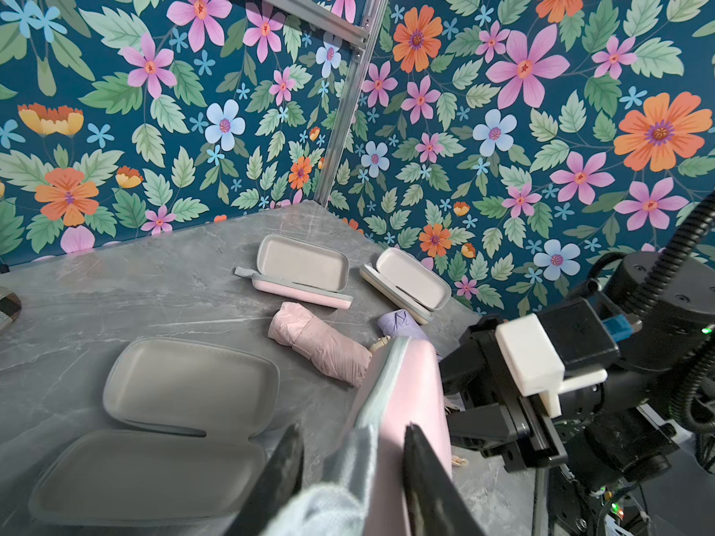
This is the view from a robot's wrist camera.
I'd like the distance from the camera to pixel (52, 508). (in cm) 24.9 centimetres
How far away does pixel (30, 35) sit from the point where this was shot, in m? 0.328 metres
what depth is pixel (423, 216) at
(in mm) 818 millimetres
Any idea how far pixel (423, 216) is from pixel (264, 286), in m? 0.485 metres
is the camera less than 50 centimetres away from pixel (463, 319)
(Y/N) N
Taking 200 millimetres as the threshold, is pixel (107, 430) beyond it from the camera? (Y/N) Y
